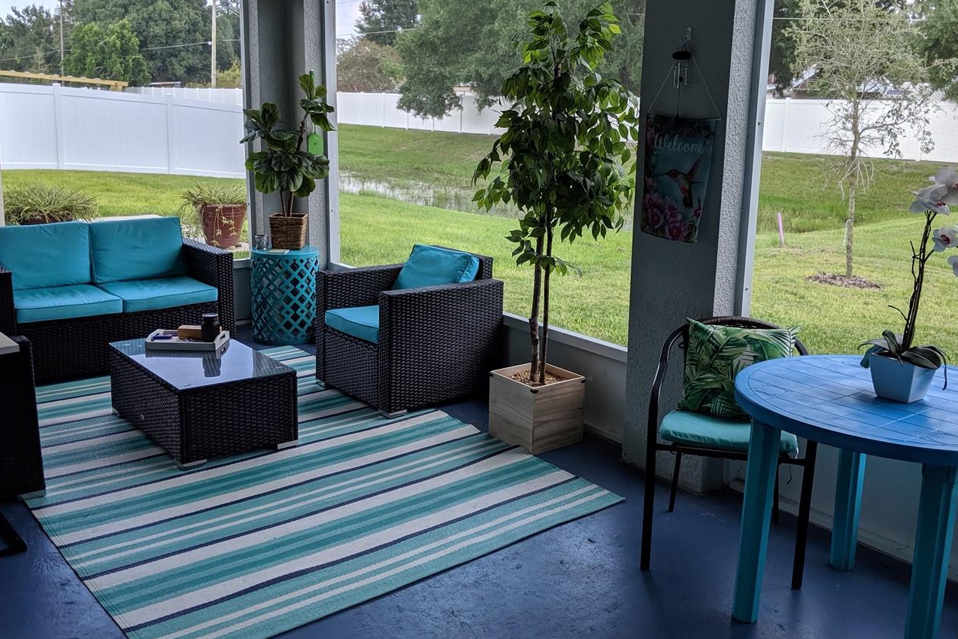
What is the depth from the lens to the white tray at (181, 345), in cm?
442.4
